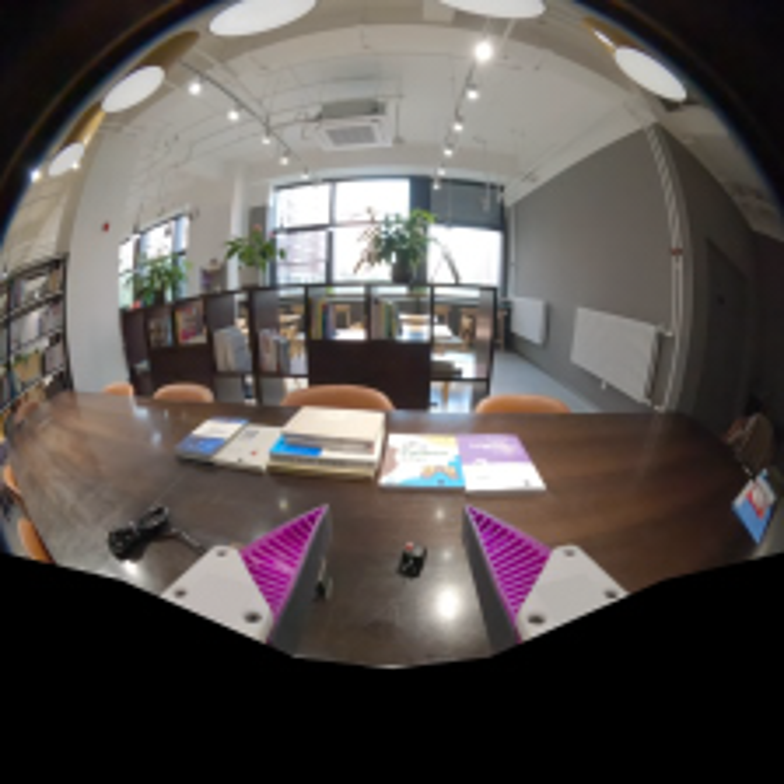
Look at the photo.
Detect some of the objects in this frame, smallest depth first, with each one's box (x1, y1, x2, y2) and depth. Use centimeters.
small black object: [399, 542, 427, 578], 44.5 cm
blue white book: [270, 434, 382, 472], 71.2 cm
purple white book: [458, 434, 546, 494], 74.9 cm
blue white book: [175, 416, 248, 462], 79.8 cm
orange chair: [476, 396, 570, 413], 115.4 cm
orange chair: [284, 385, 396, 410], 117.3 cm
orange chair: [154, 385, 214, 402], 121.0 cm
green potted plant: [354, 210, 434, 284], 177.8 cm
dark bookshelf: [119, 284, 497, 410], 184.6 cm
green potted plant: [224, 224, 287, 273], 196.3 cm
white radiator: [570, 308, 658, 402], 251.8 cm
white radiator: [511, 298, 546, 343], 503.6 cm

